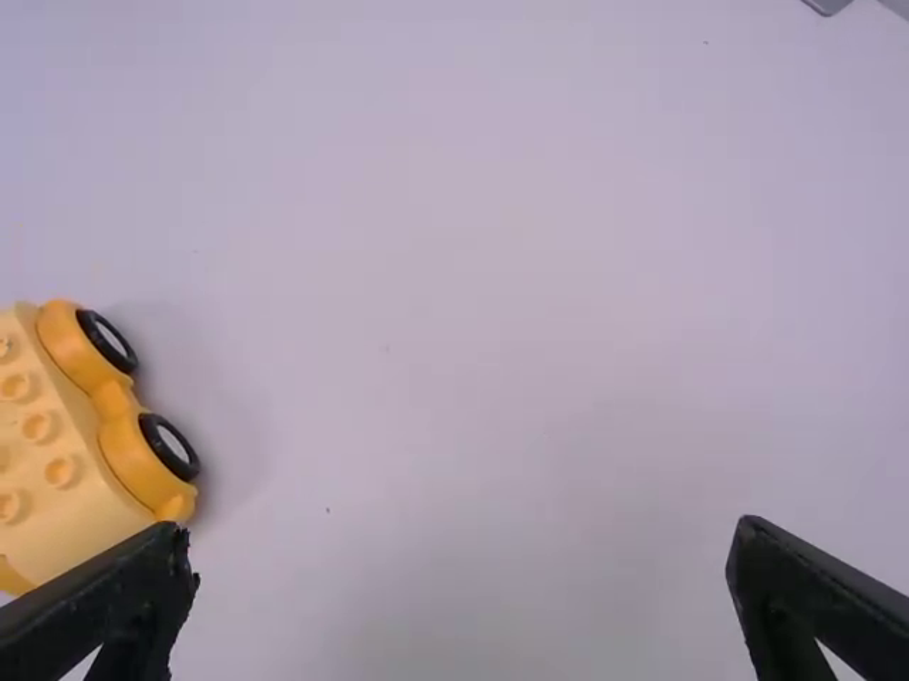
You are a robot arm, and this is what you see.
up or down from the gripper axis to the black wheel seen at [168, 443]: Down.
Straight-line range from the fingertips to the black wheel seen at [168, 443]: 131 mm.
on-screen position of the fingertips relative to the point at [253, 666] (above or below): Above.
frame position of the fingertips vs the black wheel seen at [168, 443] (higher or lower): Lower.
